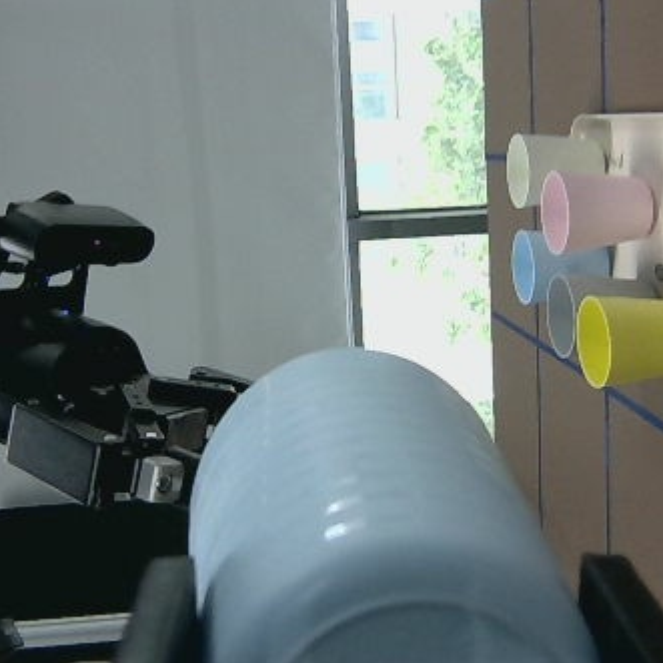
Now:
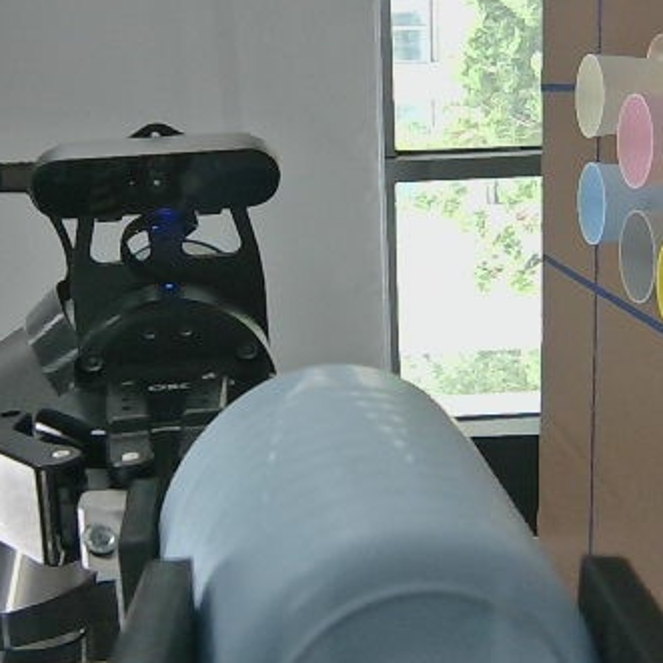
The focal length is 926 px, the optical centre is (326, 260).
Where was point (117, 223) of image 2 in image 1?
moved
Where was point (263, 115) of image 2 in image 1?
[230, 178]
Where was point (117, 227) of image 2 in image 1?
moved
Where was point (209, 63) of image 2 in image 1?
[178, 130]
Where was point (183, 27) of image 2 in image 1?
[152, 96]
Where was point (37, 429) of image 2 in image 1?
moved
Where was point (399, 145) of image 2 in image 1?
[362, 205]
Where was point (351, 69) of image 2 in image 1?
[314, 134]
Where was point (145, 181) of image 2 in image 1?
moved
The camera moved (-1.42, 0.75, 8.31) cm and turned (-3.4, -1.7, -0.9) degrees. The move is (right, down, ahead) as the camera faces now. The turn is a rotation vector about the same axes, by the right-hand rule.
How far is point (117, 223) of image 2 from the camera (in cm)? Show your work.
Same point in image 1: it moved, so can't triangulate
Depth by eye ~ 32.3 cm
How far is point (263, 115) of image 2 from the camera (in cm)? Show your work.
Same point in image 1: (230, 178)
Lens distortion: small
With the camera's turn undone = (230, 178) rotated by (3.4, 1.7, 0.9) degrees = (259, 121)
Parallax in y = 121 - 115 = 6 px, too small to triangulate
Depth by eye ~ 237.4 cm
